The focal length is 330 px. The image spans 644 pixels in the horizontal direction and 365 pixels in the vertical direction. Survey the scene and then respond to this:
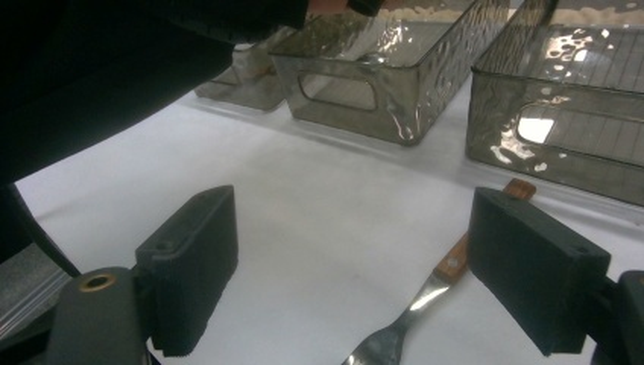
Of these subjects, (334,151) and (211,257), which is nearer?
(211,257)

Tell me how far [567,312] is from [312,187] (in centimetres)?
22.6

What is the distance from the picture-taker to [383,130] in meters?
0.293

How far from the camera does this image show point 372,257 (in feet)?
0.732

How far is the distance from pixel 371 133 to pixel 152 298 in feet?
0.863

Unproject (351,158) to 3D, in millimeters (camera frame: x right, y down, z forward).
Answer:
(27, -21, 299)

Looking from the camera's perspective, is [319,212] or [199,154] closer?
[319,212]

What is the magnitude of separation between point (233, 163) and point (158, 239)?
272 millimetres

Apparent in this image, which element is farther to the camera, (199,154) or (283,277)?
(199,154)

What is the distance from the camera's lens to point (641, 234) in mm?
193

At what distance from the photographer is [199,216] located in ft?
0.255

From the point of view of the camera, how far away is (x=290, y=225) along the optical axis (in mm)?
259

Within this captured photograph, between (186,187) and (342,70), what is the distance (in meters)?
0.186

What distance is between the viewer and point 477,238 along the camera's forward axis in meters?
0.094

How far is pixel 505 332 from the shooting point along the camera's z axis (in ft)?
0.570

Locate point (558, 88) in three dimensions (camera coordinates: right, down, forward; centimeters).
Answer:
(13.4, -5.3, 18.5)

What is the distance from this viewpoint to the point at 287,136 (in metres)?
0.347

